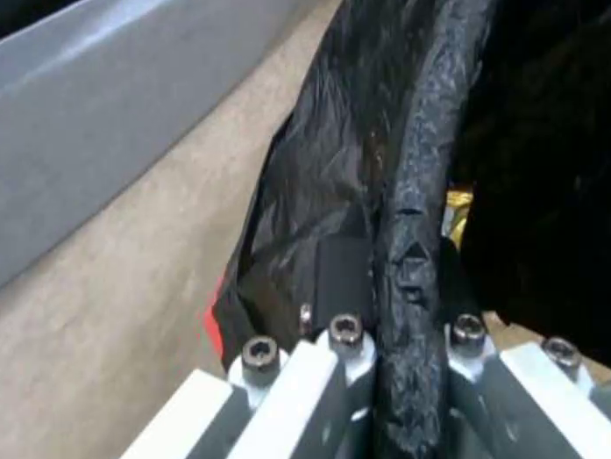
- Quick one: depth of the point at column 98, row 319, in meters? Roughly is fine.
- Roughly 0.49 m.
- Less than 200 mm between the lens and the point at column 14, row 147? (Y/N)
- N.
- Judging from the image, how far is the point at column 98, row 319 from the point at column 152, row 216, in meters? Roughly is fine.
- Roughly 0.12 m.
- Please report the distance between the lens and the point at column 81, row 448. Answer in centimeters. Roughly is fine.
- Roughly 43 cm.
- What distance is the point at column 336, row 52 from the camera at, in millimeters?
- Roughly 160 mm.
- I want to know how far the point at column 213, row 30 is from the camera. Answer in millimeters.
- Roughly 580 mm.
